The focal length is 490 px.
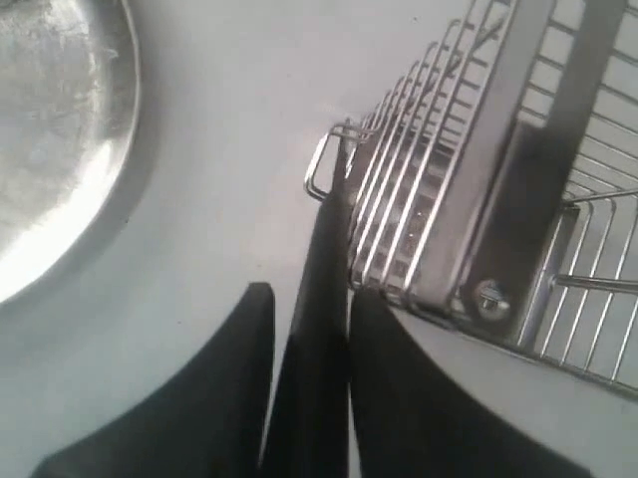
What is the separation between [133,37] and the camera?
0.934ft

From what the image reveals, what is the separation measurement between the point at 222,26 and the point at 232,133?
69 mm

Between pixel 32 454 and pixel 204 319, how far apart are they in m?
0.109

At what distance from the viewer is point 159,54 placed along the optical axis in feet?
0.978

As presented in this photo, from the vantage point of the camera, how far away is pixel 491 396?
305mm

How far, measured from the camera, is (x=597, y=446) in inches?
12.32

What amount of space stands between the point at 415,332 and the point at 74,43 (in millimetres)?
262

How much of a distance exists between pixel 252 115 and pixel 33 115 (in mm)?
122

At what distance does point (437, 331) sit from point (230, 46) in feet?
0.717

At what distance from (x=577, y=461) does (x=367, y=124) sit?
249mm

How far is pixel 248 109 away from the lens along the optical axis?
30.4cm

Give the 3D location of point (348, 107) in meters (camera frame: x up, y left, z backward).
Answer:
(0.069, -0.020, -0.315)

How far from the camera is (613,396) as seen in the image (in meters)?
0.319

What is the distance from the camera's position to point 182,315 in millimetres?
280

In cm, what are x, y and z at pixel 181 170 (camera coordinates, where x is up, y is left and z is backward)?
(2.6, 8.0, -29.2)

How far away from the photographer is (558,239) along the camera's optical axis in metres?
0.324

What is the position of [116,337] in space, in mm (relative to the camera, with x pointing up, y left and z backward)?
(-68, 110, -272)

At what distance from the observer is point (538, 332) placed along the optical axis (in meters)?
0.313
